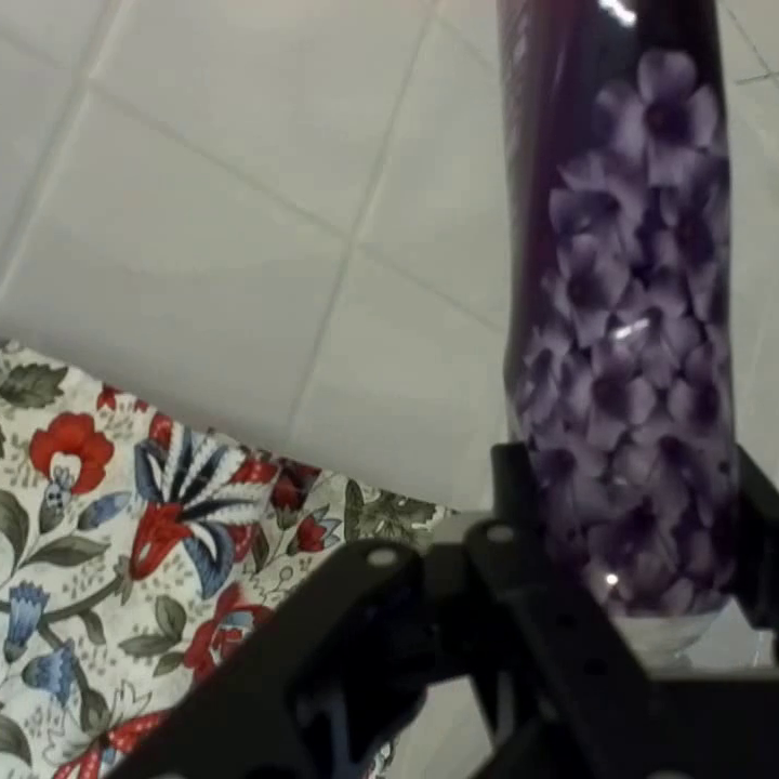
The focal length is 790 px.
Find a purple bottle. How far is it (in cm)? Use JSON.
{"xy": [616, 366], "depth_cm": 14.1}
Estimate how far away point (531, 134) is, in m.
0.144
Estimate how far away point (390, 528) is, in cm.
28.5
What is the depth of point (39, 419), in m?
0.187
